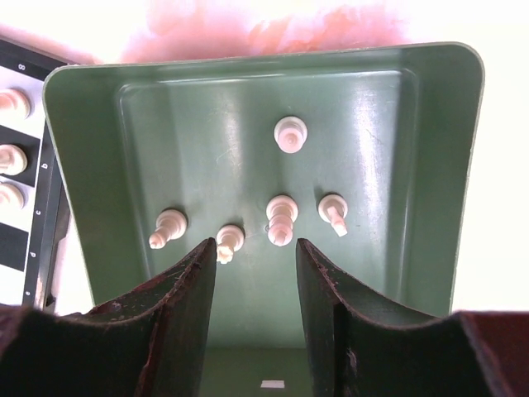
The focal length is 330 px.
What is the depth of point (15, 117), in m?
0.181
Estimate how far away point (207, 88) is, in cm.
18.7
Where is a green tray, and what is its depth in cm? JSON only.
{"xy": [151, 138], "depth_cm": 19.9}
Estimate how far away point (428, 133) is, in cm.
17.4
